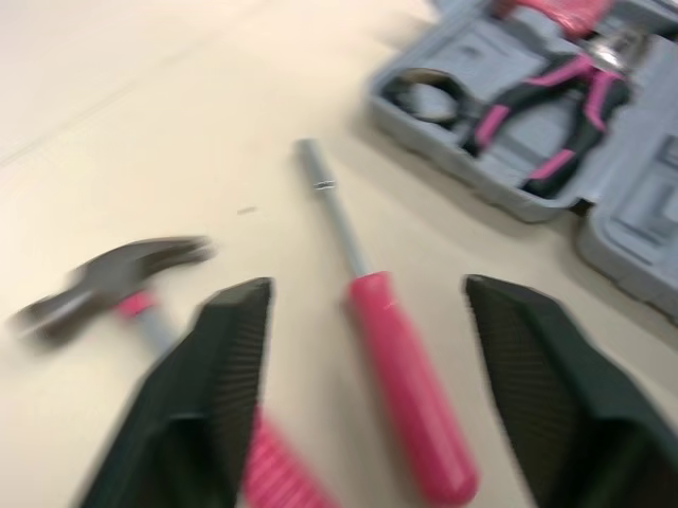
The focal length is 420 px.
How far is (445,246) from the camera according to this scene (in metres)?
0.198

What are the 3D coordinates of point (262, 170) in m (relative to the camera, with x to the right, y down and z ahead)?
(-0.041, -0.045, 0.224)

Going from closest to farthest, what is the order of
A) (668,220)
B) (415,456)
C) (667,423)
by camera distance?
(667,423)
(415,456)
(668,220)

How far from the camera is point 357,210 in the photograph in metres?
0.210

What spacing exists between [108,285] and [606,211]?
22.3 cm

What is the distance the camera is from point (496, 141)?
0.214m

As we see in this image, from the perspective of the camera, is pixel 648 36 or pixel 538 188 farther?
pixel 648 36

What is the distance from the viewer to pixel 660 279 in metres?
0.169

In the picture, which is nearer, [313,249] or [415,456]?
[415,456]

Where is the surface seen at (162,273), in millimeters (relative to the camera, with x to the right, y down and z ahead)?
(-82, 9, 194)

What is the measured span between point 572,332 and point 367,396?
108mm

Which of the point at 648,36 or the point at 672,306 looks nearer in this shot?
the point at 672,306

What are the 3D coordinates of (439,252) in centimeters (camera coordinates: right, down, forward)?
(4.8, -0.1, 19.6)

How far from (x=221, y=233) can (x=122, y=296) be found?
0.053 metres

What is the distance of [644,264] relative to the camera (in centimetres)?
17.3

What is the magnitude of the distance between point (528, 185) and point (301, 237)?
0.109m

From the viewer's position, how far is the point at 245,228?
0.206 m

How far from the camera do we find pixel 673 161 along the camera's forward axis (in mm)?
200

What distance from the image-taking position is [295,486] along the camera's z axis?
0.142 m

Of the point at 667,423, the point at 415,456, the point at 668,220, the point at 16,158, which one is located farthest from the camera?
the point at 16,158

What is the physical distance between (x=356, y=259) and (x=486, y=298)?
106mm

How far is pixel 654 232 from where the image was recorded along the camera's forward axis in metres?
0.182

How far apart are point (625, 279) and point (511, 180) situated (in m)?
0.066
